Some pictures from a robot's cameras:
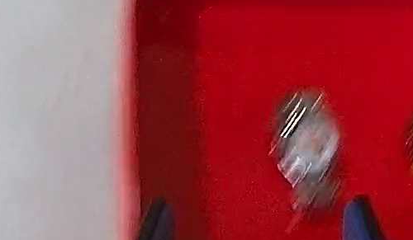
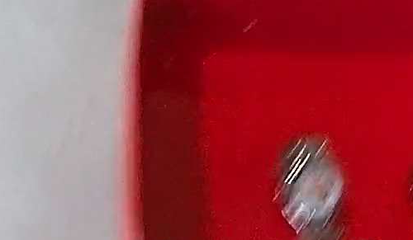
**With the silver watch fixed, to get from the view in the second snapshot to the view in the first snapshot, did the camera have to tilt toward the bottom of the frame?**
yes

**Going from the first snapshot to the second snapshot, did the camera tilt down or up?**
up

